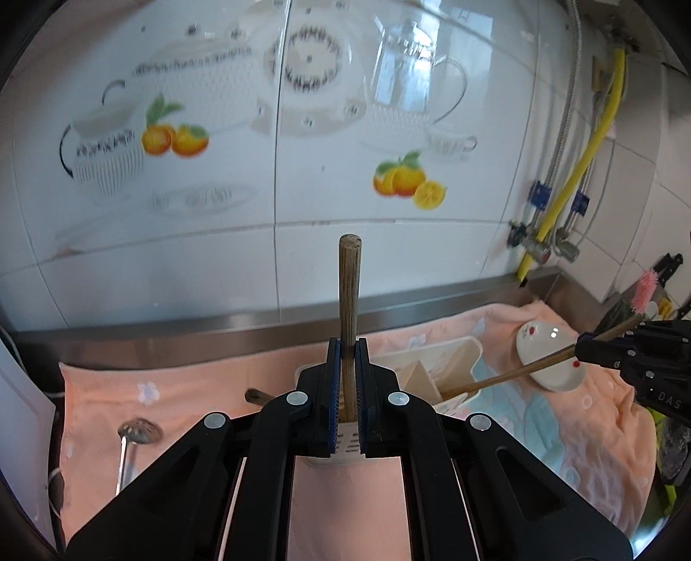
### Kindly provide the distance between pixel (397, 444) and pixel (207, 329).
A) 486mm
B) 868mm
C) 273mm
C)

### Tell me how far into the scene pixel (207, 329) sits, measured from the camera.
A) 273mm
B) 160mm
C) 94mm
A)

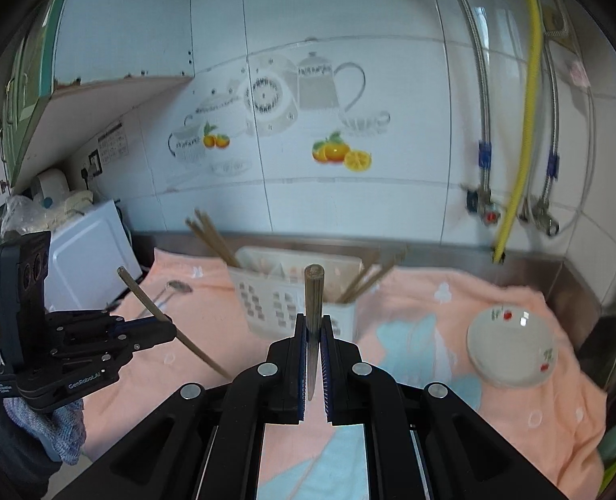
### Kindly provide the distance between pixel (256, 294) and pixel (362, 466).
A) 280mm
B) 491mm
A)

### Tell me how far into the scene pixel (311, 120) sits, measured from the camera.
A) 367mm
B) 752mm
A)

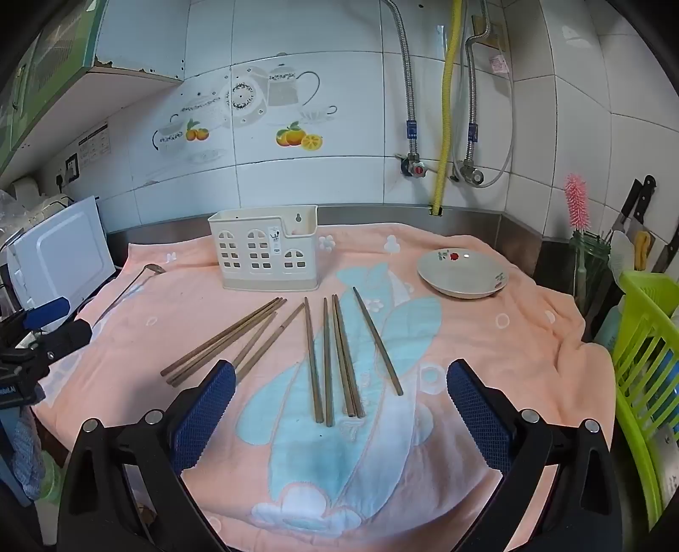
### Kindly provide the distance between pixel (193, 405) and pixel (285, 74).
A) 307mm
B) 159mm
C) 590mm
C)

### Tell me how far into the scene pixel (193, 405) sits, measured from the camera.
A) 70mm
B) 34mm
A)

